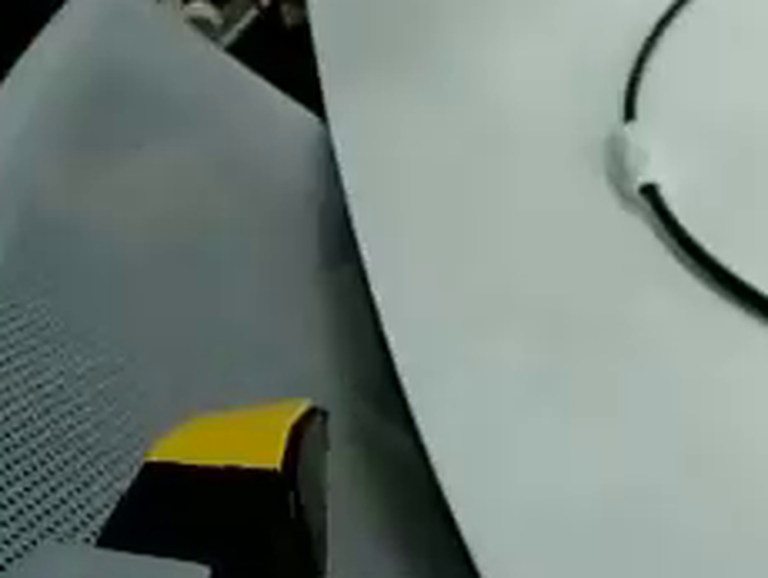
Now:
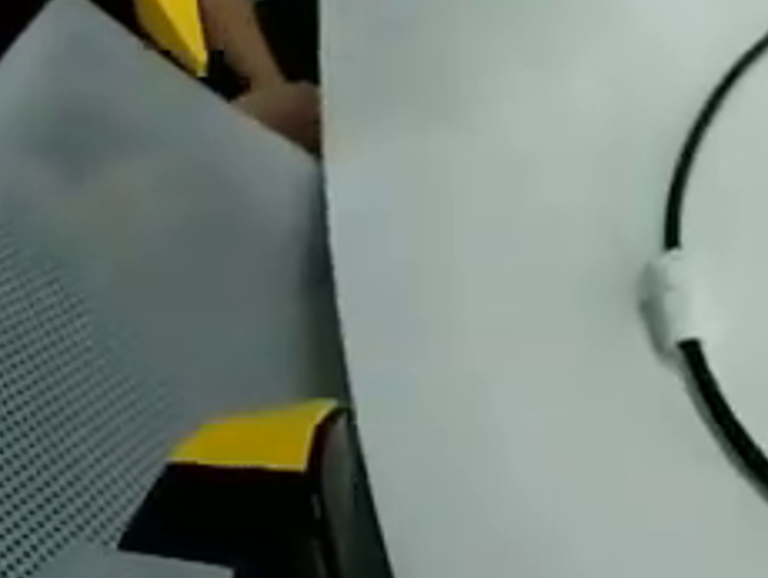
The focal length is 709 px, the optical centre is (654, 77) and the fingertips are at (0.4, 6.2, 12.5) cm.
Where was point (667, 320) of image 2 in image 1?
[629, 172]
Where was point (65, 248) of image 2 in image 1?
[97, 226]
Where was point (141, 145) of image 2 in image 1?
[167, 119]
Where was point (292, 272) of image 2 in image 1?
[308, 221]
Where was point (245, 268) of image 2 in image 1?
[267, 226]
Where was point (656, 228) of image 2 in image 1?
[616, 118]
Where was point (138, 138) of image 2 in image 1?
[164, 113]
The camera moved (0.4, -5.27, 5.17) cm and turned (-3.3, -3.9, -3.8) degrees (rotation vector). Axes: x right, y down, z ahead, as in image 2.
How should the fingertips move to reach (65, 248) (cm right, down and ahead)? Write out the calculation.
Same point in image 1: (97, 226)
Lens distortion: too large to triangulate
Depth by eye ≈ 19.3 cm
Right of the camera ≈ -22.3 cm
Down from the camera ≈ 6.5 cm
Offset = (right, down, depth) − fingertips = (-22.3, 6.5, 19.3) − (0.4, 6.2, 12.5) = (-22.7, 0.3, 6.8) cm
Would closing now pinch that exact spot? no
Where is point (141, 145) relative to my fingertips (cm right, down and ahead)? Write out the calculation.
Same point in image 1: (167, 119)
Lens distortion: too large to triangulate
Depth by eye ≈ 25.2 cm
Right of the camera ≈ -22.6 cm
Down from the camera ≈ 3.0 cm
Offset = (right, down, depth) − fingertips = (-22.6, 3.0, 25.2) − (0.4, 6.2, 12.5) = (-23.0, -3.2, 12.7) cm
Would closing now pinch that exact spot? no
